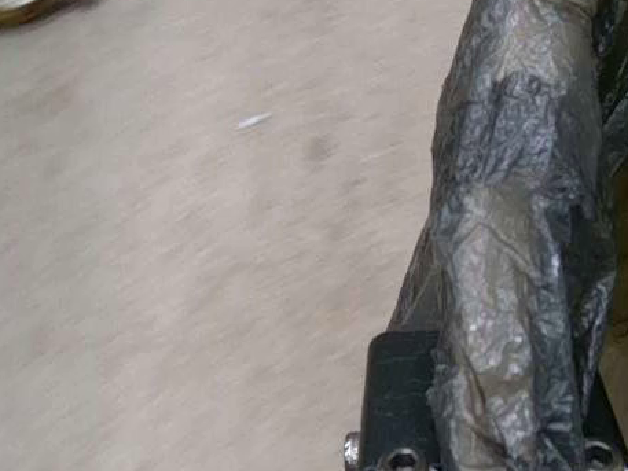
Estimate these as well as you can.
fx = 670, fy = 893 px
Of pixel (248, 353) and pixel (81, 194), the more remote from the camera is pixel (81, 194).
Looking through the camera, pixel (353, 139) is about 70.3 cm away.
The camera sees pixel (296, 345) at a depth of 58.2 cm.
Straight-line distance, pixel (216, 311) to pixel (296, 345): 8.2 cm.
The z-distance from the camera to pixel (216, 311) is 61.8 cm.
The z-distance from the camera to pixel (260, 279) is 62.8 cm.
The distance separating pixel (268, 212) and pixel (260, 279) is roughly 6.3 cm.
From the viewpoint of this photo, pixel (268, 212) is 67.0 cm away.
